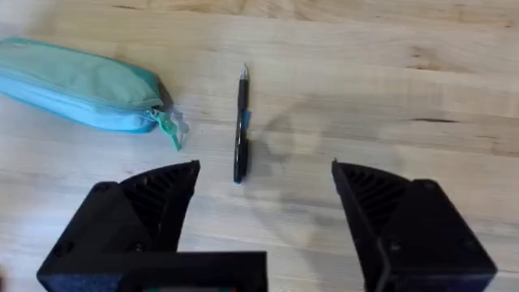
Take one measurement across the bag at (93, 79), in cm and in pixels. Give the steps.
True span ≈ 7.7 cm
Edge pixels: (82, 123), (100, 56)
Span in pixels = √((100 - 82)² + (123 - 56)²) = 69 px
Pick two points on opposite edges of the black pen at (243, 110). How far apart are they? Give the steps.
True span ≈ 14.6 cm
Edge pixels: (239, 183), (246, 65)
Span in pixels = √((246 - 239)² + (183 - 65)²) = 118 px
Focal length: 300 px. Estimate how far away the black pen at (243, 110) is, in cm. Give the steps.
Depth = focal length × true span / span in pixels = 300 × 14.6 / 118 = 37.1 cm
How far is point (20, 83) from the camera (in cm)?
29.8
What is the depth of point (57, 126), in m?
0.40
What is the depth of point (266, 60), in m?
0.37
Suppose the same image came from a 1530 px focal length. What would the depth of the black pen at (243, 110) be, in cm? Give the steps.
Depth = focal length × true span / span in pixels = 1530 × 14.6 / 118 = 189.3 cm
